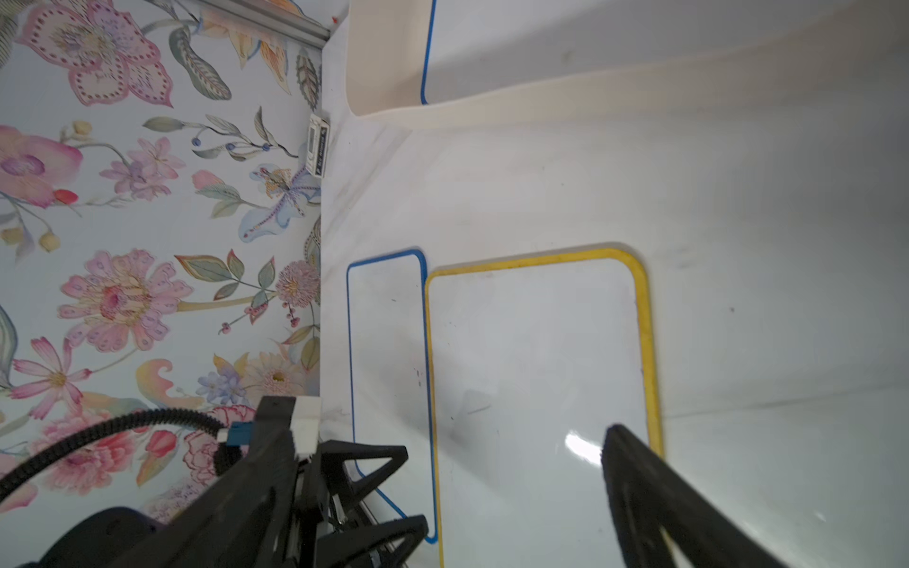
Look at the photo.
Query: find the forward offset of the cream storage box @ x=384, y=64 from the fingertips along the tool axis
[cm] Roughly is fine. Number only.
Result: 36
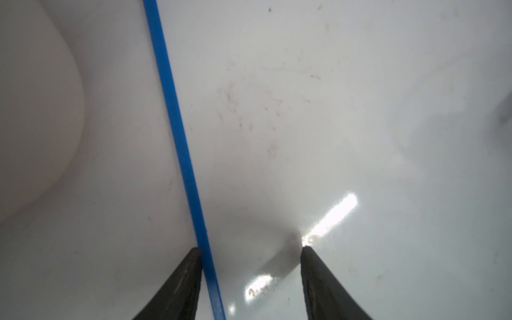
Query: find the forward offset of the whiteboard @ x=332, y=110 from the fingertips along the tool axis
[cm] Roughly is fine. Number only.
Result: 3
